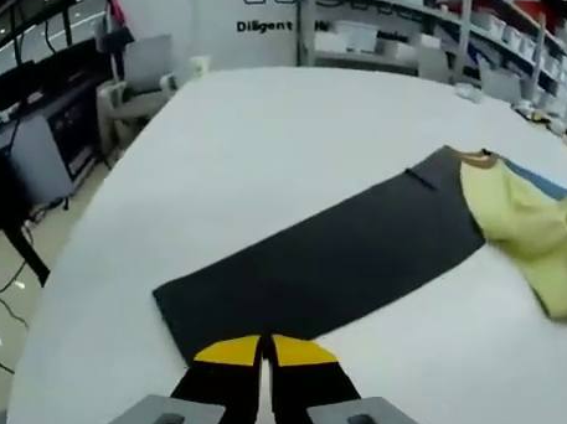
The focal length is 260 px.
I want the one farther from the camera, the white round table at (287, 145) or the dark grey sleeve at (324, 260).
The white round table sits farther back.
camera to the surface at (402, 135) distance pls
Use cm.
Close to 42.4 cm.
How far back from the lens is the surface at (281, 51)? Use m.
Close to 2.240 m.
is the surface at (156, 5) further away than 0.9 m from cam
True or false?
True
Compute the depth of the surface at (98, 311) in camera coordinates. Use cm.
The camera is 17.0 cm from the surface at (98, 311).
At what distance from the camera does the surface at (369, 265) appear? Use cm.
21.4 cm, roughly.
